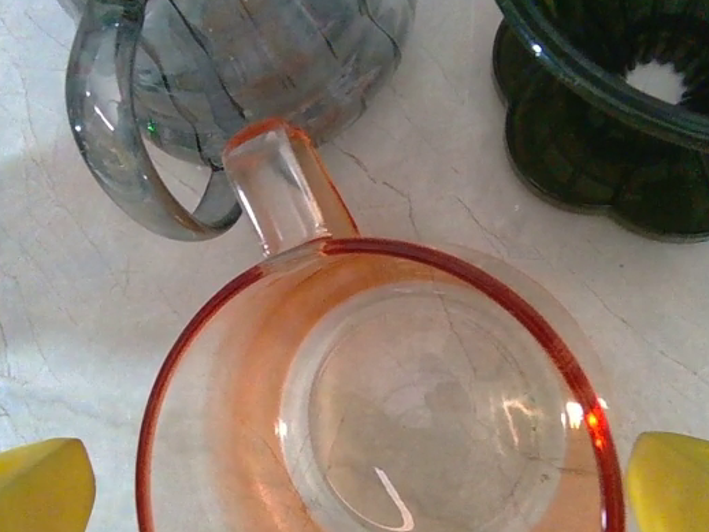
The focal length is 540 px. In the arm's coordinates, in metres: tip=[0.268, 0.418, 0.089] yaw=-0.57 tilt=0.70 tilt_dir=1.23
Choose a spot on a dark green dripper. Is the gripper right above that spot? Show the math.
Dark green dripper: at (643, 56)
Spot straight below the gripper: (402, 428)
Offset right in the picture ≈ 0.078 m
Offset up in the picture ≈ 0.110 m
Picture right, in the arm's axes = (cos(yaw), sin(yaw)) = (cos(-0.57), sin(-0.57)) = (0.842, -0.540)
Picture up, in the arm's axes = (-sin(yaw), cos(yaw)) = (0.540, 0.842)
Move = offset right × picture right + offset up × picture up = 0.078 × (0.842, -0.540) + 0.110 × (0.540, 0.842) = (0.125, 0.050) m
Goal = tip + move = (0.268, 0.418) + (0.125, 0.050) = (0.393, 0.468) m
Distance to move = √(0.125² + 0.050²) = 0.135 m
Lined up (within 0.02 m)? 0.135 ≥ 0.02, so no
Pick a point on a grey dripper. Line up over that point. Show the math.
Grey dripper: at (259, 15)
Spot straight below the gripper: (402, 428)
Offset right in the picture ≈ -0.023 m
Offset up in the picture ≈ 0.099 m
Picture right, in the arm's axes = (cos(yaw), sin(yaw)) = (cos(-0.57), sin(-0.57)) = (0.842, -0.540)
Picture up, in the arm's axes = (-sin(yaw), cos(yaw)) = (0.540, 0.842)
Move = offset right × picture right + offset up × picture up = -0.023 × (0.842, -0.540) + 0.099 × (0.540, 0.842) = (0.034, 0.096) m
Goal = tip + move = (0.268, 0.418) + (0.034, 0.096) = (0.302, 0.514) m
Distance to move = √(0.034² + 0.096²) = 0.102 m
Lined up already (within 0.02 m)? 0.102 ≥ 0.02, so no
